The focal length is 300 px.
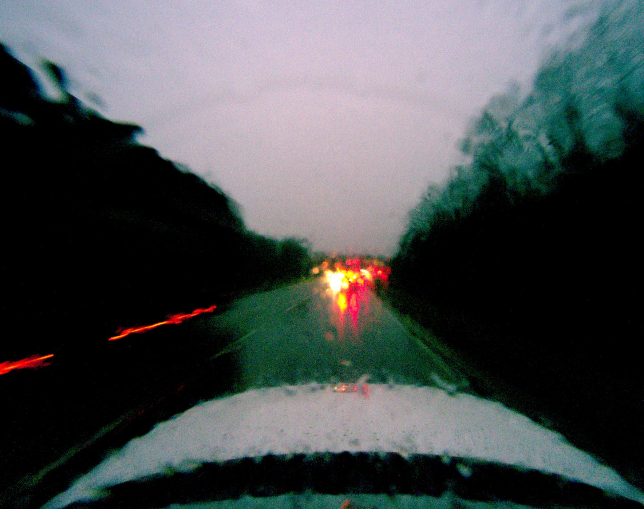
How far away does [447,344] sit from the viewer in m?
6.10

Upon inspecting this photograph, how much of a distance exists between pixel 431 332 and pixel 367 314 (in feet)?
87.4

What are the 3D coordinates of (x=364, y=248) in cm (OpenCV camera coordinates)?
(499, -67, 3406)

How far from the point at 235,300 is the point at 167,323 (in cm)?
306

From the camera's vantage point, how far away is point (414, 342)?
646 cm

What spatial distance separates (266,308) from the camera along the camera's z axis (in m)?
12.3

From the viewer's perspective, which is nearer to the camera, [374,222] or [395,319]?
[395,319]

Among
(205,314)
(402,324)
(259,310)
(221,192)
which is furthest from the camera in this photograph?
(259,310)

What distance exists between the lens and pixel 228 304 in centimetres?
819

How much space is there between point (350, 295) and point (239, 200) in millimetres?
18529

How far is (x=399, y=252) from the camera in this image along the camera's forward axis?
3330 centimetres

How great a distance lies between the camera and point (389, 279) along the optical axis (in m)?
33.4

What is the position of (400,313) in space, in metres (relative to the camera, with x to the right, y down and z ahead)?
(2.86, 2.10, 10.52)

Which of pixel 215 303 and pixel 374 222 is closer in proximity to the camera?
pixel 215 303

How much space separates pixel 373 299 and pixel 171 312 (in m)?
29.7

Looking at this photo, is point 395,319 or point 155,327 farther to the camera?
point 395,319

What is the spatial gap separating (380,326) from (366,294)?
3.91 meters

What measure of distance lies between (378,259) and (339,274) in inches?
1487

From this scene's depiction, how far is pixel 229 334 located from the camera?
281 inches

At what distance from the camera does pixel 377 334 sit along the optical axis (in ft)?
107

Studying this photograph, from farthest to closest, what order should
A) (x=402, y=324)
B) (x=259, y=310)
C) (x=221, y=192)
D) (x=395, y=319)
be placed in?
1. (x=259, y=310)
2. (x=395, y=319)
3. (x=402, y=324)
4. (x=221, y=192)

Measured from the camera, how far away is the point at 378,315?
33.3 m

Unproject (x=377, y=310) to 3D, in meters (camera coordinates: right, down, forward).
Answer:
(6.40, 6.35, 33.38)
